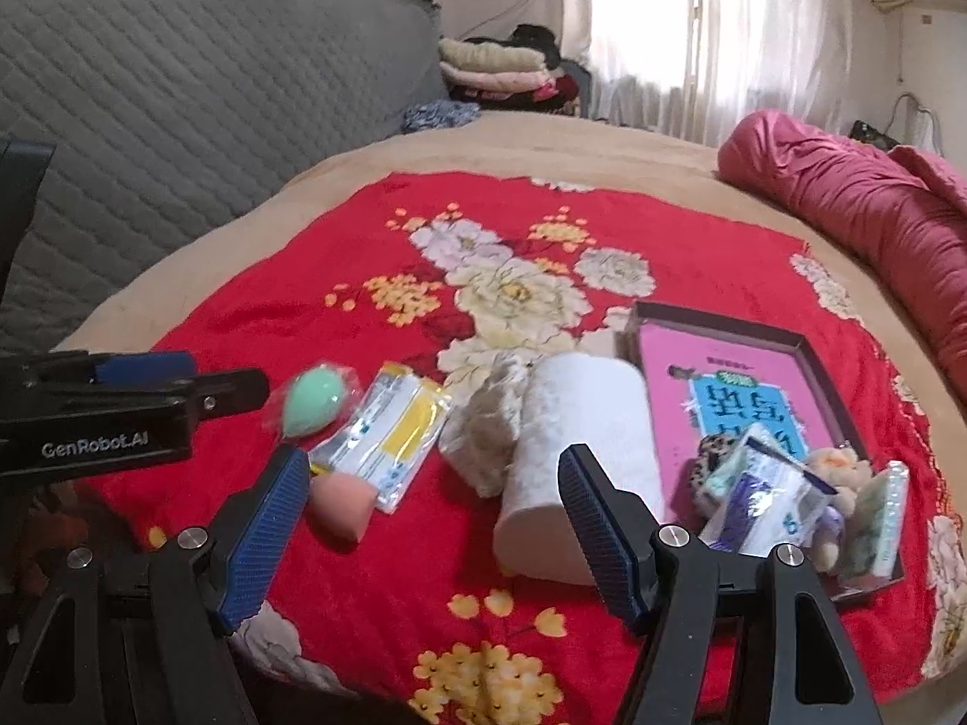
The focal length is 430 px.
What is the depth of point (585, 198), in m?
0.694
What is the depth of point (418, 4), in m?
1.526
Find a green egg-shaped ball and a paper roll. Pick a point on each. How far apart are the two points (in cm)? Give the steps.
Green egg-shaped ball: at (315, 395), depth ≈ 30.4 cm
Paper roll: at (581, 398), depth ≈ 23.7 cm
Offset in the image plane ≈ 17.3 cm
Depth offset = 30.4 - 23.7 = 6.7 cm
Distance = sqrt(offset in the image plane^2 + depth offset^2) = sqrt(17.3^2 + 6.7^2) = 18.6 cm
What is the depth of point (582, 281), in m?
0.502
